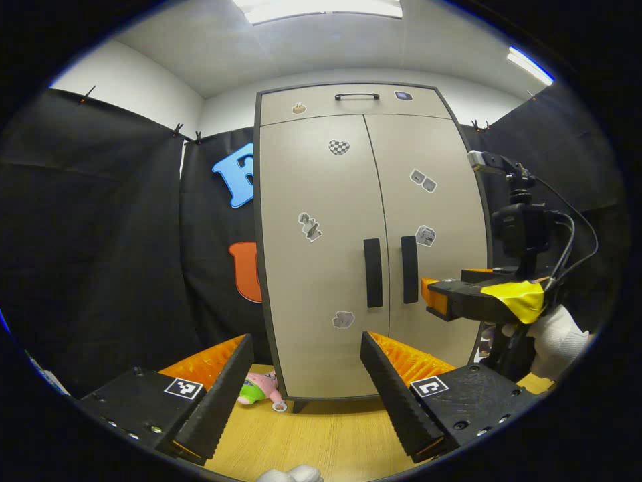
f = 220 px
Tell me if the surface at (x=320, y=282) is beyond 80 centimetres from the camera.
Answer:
No.
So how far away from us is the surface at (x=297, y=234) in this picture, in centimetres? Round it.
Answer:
About 42 centimetres.
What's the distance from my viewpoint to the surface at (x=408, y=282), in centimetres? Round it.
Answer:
About 40 centimetres.
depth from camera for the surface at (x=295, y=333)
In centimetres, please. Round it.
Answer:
About 41 centimetres.
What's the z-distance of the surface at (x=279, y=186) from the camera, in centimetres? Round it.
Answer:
About 42 centimetres.
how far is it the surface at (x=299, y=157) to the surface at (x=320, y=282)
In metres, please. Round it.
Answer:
About 0.30 metres.
